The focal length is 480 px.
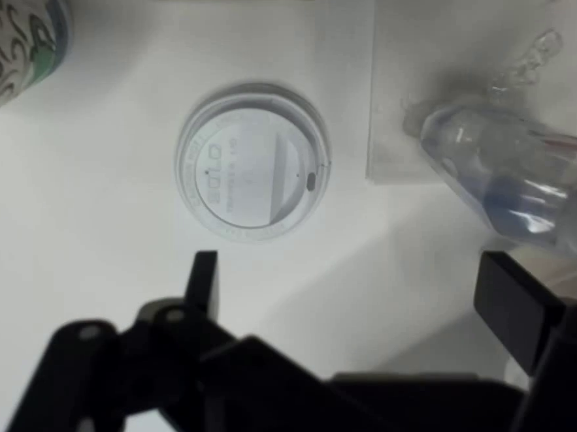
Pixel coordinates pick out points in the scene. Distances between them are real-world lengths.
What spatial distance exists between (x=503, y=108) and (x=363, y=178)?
8.3cm

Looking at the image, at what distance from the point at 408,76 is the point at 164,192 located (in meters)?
0.154

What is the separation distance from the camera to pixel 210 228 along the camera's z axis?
0.283 meters

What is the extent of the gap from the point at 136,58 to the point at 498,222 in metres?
0.197

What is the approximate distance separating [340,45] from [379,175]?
78mm

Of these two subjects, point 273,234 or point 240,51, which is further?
point 273,234

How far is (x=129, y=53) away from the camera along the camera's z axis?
254 millimetres

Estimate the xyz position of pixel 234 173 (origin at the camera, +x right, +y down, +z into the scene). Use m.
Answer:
(-0.030, -0.024, 0.269)

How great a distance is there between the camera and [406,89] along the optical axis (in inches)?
10.44

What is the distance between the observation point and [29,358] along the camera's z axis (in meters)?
0.342

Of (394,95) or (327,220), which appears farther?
(327,220)

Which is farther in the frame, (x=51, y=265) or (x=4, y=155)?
(x=51, y=265)

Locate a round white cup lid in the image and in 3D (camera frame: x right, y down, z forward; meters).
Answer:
[252,171], at (-0.020, -0.025, 0.268)

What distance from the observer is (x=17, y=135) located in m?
0.273

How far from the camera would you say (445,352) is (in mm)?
338

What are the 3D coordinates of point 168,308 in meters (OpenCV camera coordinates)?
(-0.029, 0.023, 0.115)

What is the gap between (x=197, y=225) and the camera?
11.71 inches

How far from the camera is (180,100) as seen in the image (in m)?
0.266
